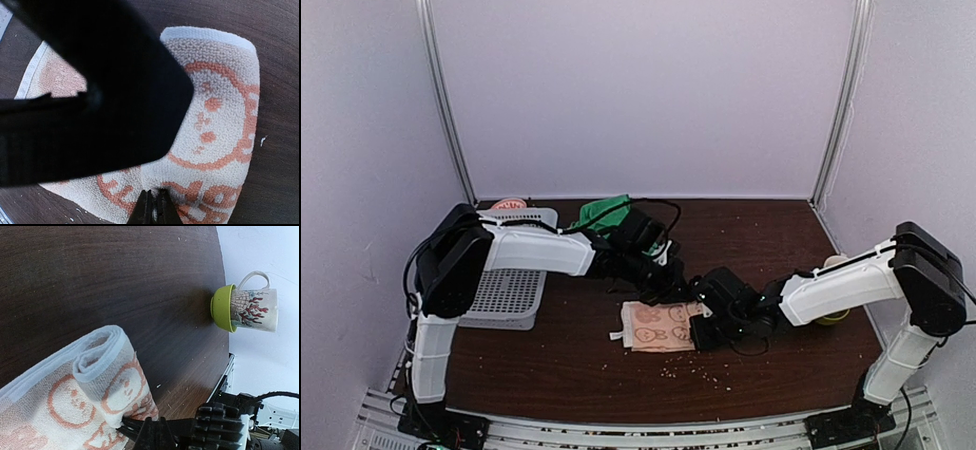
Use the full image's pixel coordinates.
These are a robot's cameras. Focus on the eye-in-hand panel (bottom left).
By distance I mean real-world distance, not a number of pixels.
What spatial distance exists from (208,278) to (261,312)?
5.37 inches

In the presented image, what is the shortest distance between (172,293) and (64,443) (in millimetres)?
220

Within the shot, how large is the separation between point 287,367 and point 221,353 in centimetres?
30.4

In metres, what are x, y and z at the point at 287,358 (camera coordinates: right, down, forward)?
(0.483, 0.057, 0.426)

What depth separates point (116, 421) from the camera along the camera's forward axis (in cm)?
13.4

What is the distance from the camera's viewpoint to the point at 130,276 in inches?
6.17

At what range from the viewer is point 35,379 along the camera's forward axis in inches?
3.40

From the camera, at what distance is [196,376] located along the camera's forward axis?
0.314 m

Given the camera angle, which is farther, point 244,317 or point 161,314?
point 244,317

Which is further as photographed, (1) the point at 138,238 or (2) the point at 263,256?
(2) the point at 263,256

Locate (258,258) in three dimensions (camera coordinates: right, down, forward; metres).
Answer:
(0.334, -0.265, 0.372)

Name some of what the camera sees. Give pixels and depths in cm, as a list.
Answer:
- small green bowl [221, 309]: 29.3 cm
- cream mug [255, 306]: 25.2 cm

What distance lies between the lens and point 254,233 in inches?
13.43

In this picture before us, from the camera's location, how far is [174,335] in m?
0.232

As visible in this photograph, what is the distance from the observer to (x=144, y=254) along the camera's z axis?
6.57 inches

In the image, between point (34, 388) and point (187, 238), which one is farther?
point (187, 238)

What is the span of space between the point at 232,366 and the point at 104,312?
58.8 centimetres

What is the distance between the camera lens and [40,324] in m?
0.097
